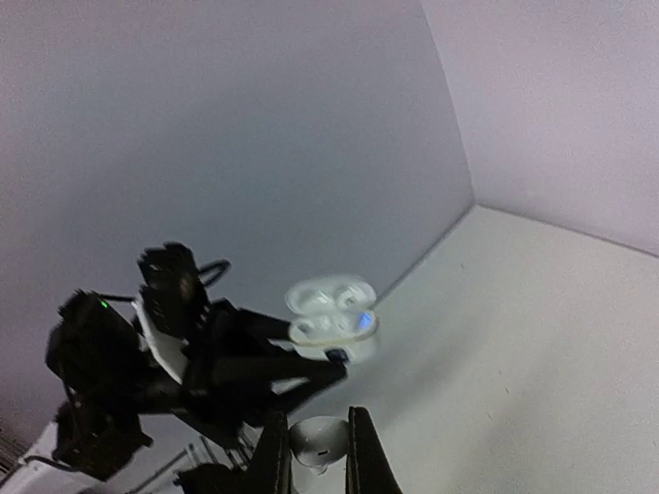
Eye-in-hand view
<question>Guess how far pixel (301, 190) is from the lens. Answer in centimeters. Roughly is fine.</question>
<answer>54 cm</answer>
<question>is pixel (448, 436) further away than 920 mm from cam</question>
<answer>No</answer>
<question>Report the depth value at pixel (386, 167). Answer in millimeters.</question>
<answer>628 mm</answer>
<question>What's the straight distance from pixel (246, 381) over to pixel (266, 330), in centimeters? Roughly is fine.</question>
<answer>4 cm</answer>
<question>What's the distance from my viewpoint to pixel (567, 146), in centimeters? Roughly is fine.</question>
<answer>53 cm</answer>
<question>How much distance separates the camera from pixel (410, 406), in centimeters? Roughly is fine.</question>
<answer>50 cm</answer>
